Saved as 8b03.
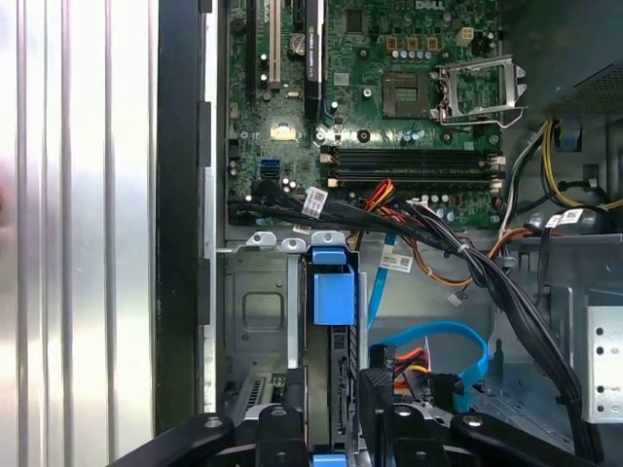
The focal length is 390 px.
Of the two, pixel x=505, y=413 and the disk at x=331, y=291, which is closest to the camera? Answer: the disk at x=331, y=291
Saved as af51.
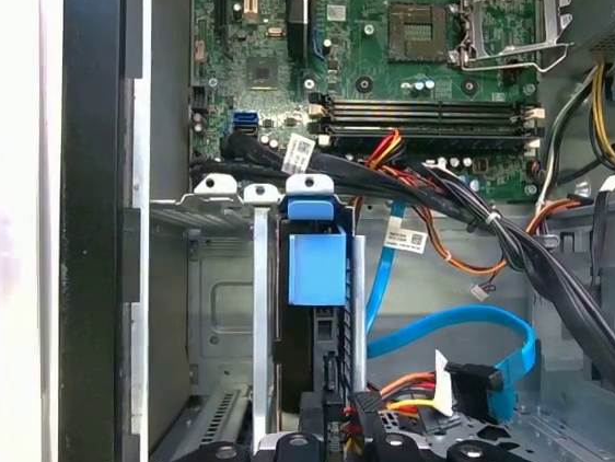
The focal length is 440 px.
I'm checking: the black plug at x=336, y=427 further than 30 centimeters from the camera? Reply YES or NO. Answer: NO
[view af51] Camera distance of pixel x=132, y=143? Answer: 14.9 centimeters
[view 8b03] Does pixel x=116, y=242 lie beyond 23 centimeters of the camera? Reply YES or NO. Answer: YES
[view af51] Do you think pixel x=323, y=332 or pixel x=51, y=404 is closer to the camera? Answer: pixel x=323, y=332
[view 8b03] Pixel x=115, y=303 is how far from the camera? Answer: 35.2 centimeters
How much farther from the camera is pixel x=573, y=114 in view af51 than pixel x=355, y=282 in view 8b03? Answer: 10.7 centimeters
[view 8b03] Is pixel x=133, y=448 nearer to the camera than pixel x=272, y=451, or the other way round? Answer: pixel x=272, y=451
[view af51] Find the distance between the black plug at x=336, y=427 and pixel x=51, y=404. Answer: 26.2 centimeters
